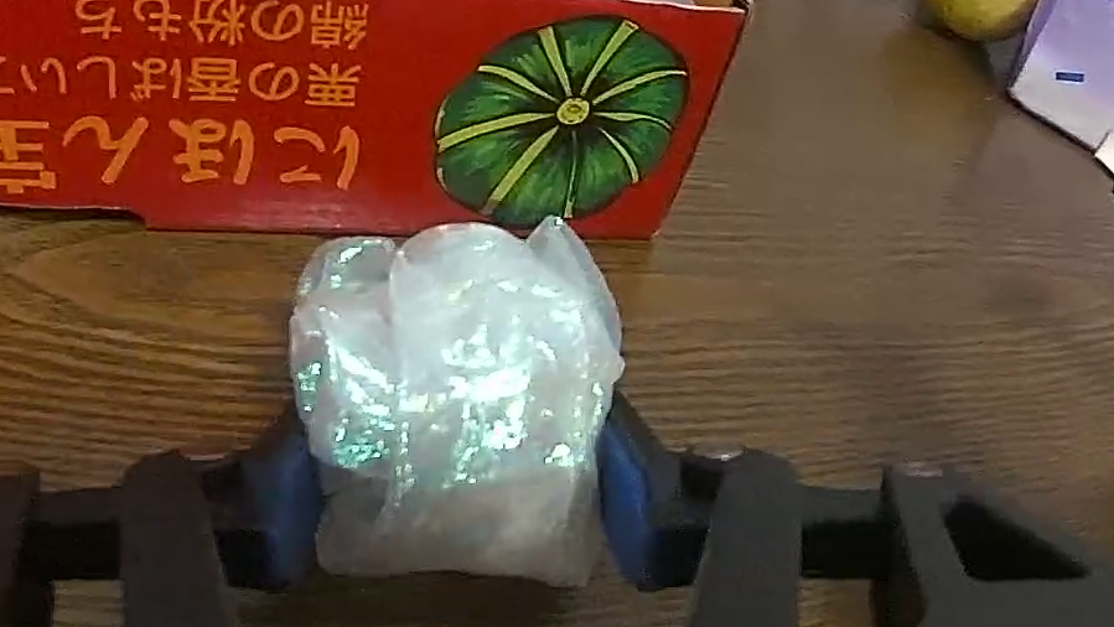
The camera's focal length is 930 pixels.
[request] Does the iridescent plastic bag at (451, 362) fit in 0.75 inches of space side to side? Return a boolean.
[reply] False
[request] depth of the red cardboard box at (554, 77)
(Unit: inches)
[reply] About 8 inches from the camera.
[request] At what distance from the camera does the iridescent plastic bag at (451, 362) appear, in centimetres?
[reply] That's 12 centimetres.
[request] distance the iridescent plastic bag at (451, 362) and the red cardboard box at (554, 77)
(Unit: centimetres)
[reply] I'd say 9 centimetres.
